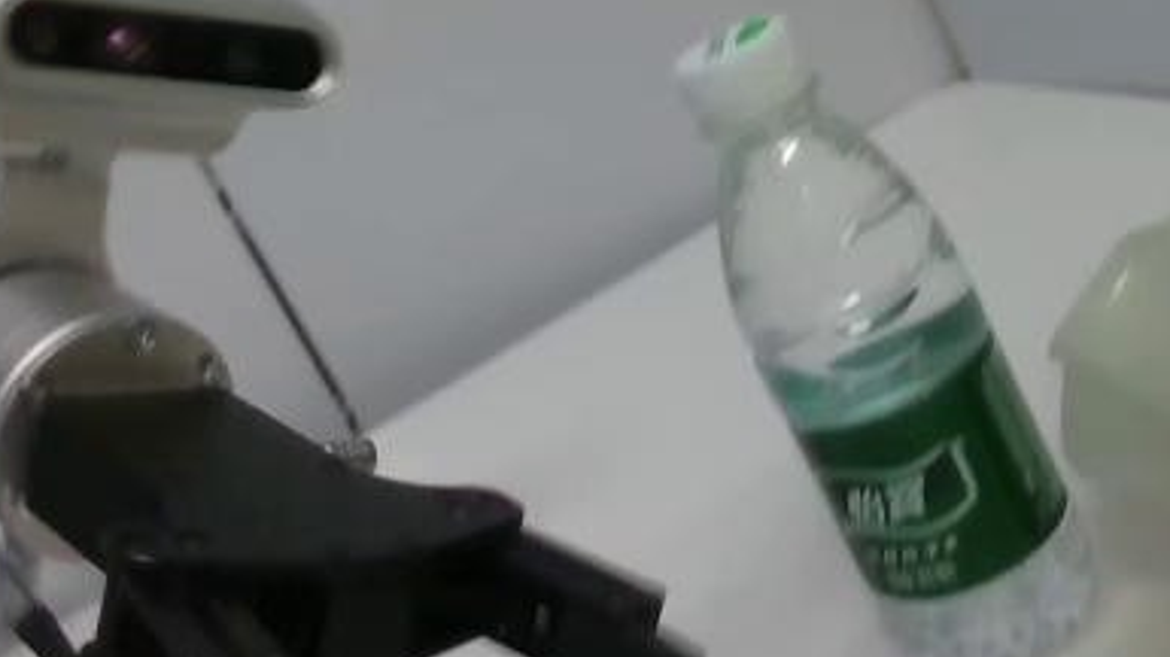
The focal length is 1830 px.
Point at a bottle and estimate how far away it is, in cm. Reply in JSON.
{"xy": [855, 305], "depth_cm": 44.9}
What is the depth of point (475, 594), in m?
0.383
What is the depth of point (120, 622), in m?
0.345
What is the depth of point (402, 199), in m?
0.888
